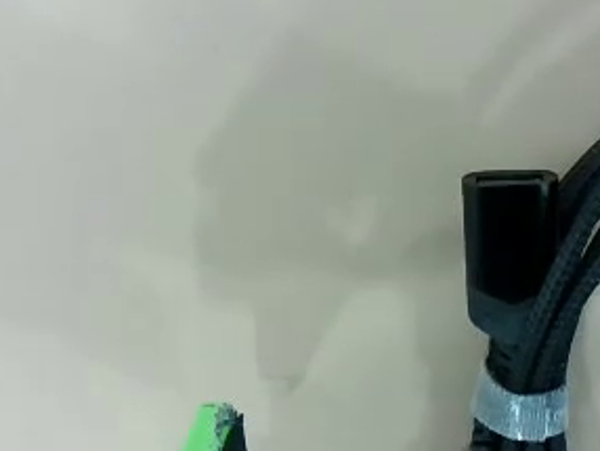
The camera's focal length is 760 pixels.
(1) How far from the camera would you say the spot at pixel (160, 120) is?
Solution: approximately 15.5 cm
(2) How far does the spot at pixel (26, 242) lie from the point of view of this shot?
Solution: approximately 16.4 cm
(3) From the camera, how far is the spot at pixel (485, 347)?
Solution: approximately 16.0 cm
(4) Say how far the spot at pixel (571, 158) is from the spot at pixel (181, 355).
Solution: approximately 9.5 cm
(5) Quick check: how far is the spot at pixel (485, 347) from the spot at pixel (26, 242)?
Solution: approximately 10.5 cm
